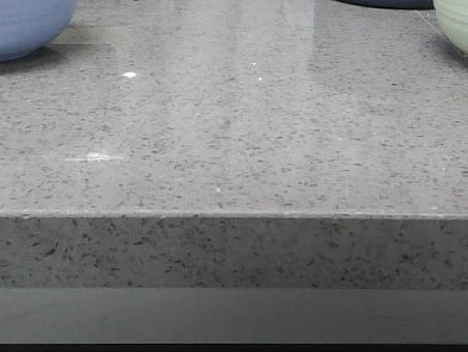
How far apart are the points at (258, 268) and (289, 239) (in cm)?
2.0
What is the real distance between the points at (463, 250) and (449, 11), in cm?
18.4
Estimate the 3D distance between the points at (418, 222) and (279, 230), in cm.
5.8
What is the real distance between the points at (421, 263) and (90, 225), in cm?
14.2
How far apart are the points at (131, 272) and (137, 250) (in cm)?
1.2
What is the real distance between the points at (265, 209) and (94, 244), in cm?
7.5
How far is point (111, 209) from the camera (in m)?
0.244
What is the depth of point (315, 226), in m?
0.245
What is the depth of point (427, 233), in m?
0.247
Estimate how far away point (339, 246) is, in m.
0.250
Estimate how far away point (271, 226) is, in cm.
24.5
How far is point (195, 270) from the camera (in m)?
0.255
